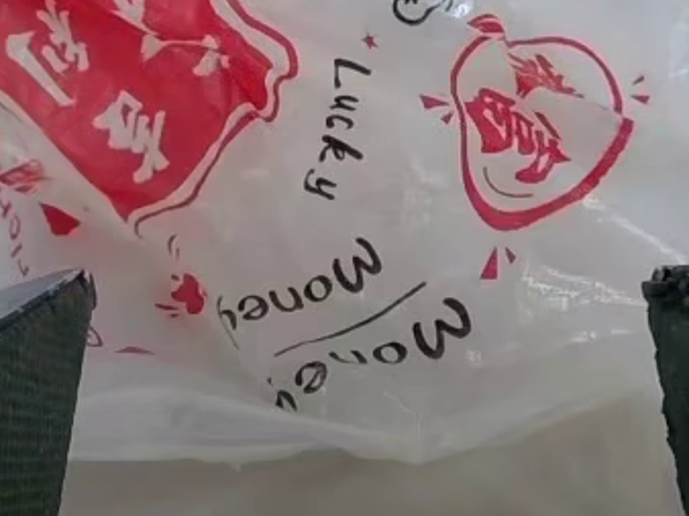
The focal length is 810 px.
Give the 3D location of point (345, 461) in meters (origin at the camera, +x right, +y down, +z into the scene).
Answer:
(0.000, 0.038, 0.154)

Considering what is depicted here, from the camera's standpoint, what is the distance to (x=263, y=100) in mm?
143

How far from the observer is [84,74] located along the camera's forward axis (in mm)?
150

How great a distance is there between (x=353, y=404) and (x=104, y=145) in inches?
2.63

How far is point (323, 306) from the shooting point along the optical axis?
147 millimetres

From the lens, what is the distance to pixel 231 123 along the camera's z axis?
144 millimetres

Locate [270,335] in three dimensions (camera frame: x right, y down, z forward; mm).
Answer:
(-14, 14, 151)

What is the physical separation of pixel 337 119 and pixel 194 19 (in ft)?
0.109

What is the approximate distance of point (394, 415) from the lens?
0.145 meters

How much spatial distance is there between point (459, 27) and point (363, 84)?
1.9 centimetres

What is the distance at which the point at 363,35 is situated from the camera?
5.59 inches

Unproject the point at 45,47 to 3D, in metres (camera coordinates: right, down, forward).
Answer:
(-0.058, -0.041, 0.152)

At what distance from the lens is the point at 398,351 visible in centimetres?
14.4

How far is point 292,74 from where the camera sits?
14.2 centimetres

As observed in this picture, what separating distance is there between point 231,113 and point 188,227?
0.074 ft

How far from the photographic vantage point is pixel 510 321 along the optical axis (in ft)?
0.461
